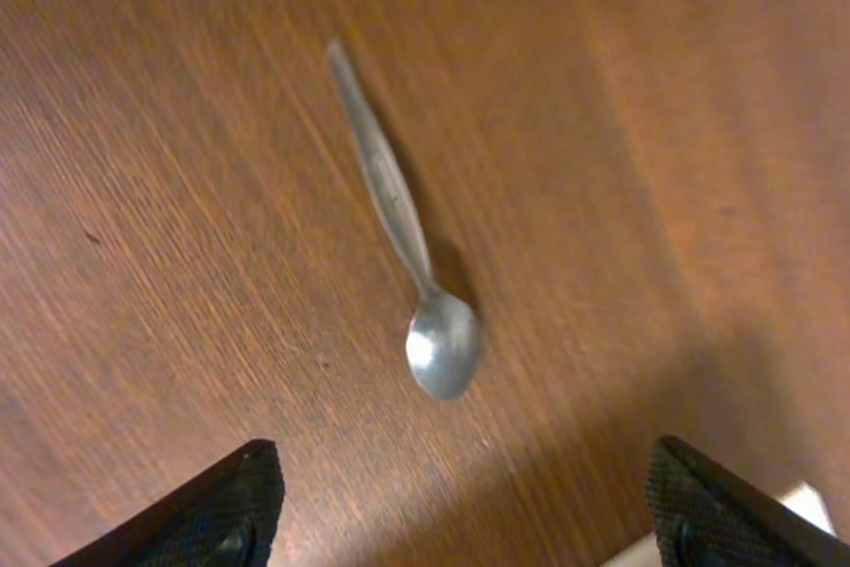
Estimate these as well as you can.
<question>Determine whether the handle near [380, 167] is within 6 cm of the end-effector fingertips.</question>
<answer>Nope</answer>
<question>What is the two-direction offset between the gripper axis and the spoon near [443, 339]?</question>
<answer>Left by 8 mm / down by 27 mm</answer>
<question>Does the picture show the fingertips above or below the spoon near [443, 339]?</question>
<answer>Below</answer>
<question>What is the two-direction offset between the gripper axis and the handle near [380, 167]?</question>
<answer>Left by 31 mm / up by 29 mm</answer>
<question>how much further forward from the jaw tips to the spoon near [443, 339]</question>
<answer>86 mm</answer>
